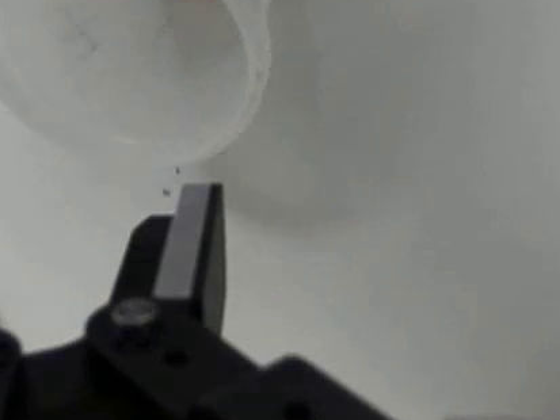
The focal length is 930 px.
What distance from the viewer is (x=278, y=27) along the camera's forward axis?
44.5 cm

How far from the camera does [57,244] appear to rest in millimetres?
574

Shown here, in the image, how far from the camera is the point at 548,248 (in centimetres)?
50.5

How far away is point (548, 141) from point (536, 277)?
93 mm

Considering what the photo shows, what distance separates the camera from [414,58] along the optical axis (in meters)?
0.443

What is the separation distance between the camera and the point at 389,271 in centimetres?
53.8

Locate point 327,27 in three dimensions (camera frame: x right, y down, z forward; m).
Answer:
(0.023, -0.088, 0.440)

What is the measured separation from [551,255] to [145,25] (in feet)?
0.815

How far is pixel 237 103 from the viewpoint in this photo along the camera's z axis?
0.327 m

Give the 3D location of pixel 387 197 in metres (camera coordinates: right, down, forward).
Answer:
(0.058, -0.008, 0.502)

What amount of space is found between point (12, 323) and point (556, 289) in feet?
1.143

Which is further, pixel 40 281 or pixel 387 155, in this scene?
pixel 40 281

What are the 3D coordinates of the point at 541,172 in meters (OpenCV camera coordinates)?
(0.134, -0.020, 0.473)

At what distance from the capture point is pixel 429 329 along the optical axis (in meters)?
0.562

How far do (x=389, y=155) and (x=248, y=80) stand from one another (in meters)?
0.183

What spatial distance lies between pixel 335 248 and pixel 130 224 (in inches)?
4.77

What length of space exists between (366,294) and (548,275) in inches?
4.10

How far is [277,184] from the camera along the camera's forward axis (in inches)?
20.10

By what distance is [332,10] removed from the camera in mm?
433
